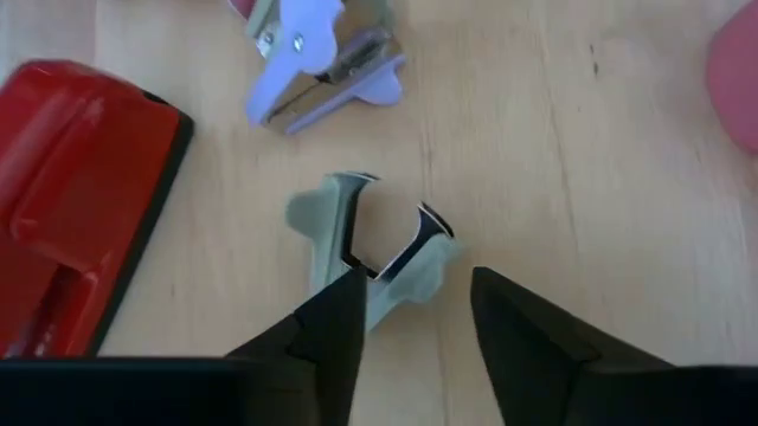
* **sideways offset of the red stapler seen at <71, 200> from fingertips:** Left: 11 cm.
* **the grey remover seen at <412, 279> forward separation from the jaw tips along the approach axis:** 1 cm.
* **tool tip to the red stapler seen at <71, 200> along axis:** 2 cm.
